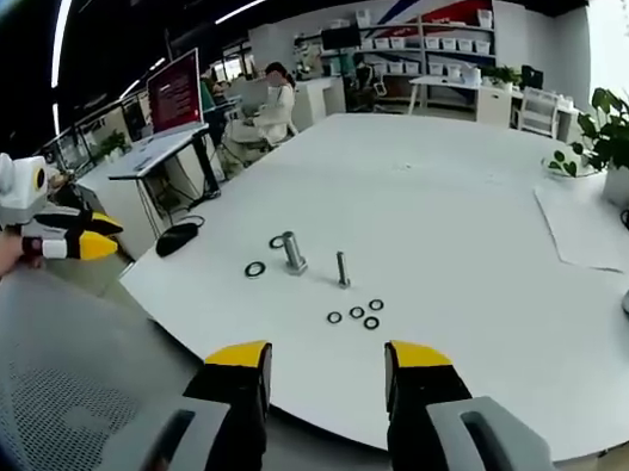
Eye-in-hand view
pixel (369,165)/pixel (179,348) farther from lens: Pixel (369,165).
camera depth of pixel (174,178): 2.35 m.
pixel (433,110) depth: 3.74 m.
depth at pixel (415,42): 3.89 m.
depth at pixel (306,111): 3.45 m.
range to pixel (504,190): 0.45 m.
